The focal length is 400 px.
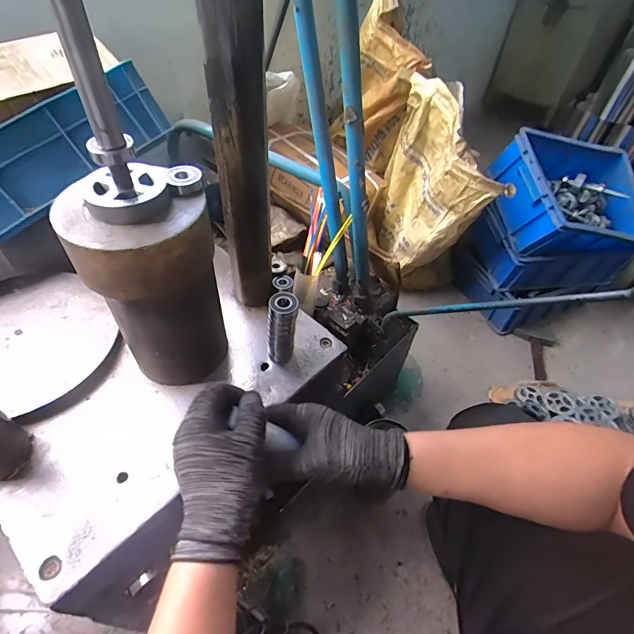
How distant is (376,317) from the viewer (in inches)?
30.88

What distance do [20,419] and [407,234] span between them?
0.952 metres

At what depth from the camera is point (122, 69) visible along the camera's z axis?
62.6 centimetres

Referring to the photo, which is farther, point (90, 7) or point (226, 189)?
point (90, 7)

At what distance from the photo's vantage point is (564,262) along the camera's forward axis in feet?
3.637

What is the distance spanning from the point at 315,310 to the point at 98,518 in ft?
1.525

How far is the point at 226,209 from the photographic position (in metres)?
0.534

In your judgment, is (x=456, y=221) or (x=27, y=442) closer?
(x=27, y=442)

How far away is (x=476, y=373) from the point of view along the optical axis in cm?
112.4

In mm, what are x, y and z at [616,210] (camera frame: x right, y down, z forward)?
(824, -293, 1087)

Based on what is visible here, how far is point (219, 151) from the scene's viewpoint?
471 mm

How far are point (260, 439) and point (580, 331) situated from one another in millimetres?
1347

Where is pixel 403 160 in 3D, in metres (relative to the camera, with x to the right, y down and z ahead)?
(0.237, -0.426, 1.079)

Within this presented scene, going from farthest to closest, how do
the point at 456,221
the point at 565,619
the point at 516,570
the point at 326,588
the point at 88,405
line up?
the point at 456,221 > the point at 326,588 > the point at 88,405 > the point at 516,570 > the point at 565,619

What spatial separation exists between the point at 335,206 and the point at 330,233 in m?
0.053

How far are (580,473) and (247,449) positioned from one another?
304mm

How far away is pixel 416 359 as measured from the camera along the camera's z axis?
116.8 centimetres

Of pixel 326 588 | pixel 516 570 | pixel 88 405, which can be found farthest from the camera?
pixel 326 588

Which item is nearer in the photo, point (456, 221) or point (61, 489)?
point (61, 489)

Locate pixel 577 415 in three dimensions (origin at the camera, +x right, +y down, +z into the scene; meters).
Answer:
(0.659, 0.249, 0.999)

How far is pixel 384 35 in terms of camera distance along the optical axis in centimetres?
95.9

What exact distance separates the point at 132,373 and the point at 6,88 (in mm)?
453

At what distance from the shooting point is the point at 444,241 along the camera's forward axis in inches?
41.51
